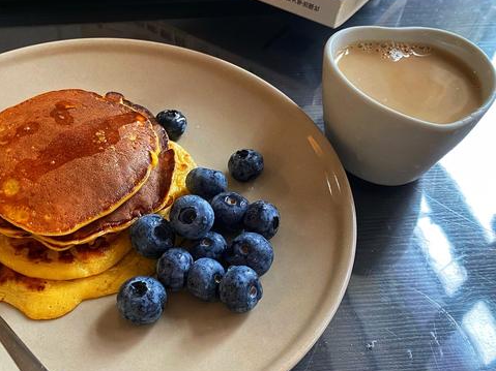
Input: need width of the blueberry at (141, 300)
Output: About 2.0 centimeters
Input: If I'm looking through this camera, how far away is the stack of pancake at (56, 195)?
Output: About 38.6 centimeters
